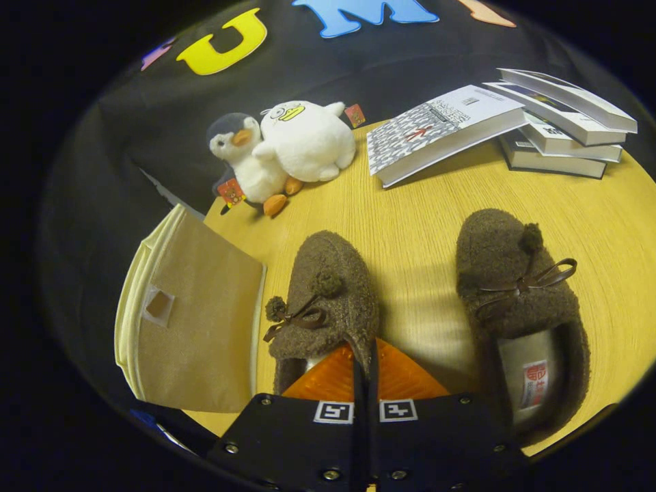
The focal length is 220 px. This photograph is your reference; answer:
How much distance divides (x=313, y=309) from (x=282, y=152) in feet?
1.070

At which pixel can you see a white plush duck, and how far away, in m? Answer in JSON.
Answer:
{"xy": [305, 139], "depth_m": 0.340}

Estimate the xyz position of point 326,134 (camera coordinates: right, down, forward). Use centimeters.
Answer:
(-1.0, -21.9, 34.2)

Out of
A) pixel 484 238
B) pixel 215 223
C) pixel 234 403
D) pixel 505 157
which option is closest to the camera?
pixel 484 238

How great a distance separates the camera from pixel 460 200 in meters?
0.237

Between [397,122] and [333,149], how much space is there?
132 mm

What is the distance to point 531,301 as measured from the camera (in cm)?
8.0

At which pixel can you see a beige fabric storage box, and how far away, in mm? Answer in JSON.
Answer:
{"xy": [195, 321], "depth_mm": 206}

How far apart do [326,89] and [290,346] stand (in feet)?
2.313

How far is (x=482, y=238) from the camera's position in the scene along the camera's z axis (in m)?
0.135

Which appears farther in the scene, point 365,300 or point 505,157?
point 505,157

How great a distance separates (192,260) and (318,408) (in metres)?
0.233

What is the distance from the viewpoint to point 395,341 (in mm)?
189

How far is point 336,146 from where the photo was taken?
14.22 inches

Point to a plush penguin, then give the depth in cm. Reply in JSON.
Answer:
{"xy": [243, 157], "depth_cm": 36.0}

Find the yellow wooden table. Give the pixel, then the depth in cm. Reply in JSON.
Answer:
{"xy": [414, 205], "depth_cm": 27.2}

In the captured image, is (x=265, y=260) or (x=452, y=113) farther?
(x=265, y=260)

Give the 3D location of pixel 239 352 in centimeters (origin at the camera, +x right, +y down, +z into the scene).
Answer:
(-11.9, 15.1, 24.1)

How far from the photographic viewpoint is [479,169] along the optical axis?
24.8 centimetres

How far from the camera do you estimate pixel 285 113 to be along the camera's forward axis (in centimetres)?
33.8

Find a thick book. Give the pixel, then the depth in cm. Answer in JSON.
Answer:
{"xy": [441, 130], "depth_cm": 23.3}

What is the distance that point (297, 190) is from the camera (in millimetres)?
438
